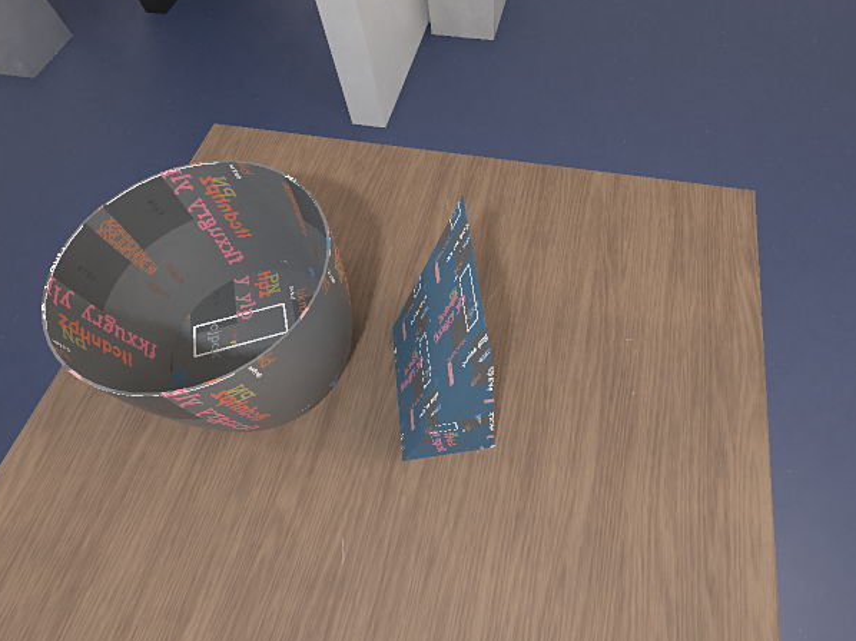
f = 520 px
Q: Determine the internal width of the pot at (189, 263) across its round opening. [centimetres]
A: 15
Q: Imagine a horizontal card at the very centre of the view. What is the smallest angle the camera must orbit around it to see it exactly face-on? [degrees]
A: 30
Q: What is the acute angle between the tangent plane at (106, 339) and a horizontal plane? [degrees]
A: 84
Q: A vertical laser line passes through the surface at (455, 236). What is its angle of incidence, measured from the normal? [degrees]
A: 65
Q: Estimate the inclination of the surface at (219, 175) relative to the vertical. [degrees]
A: 1
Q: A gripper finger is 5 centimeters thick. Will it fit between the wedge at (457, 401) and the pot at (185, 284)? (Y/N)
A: N
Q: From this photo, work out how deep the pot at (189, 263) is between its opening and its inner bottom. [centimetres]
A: 10
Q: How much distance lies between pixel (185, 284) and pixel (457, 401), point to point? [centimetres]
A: 25
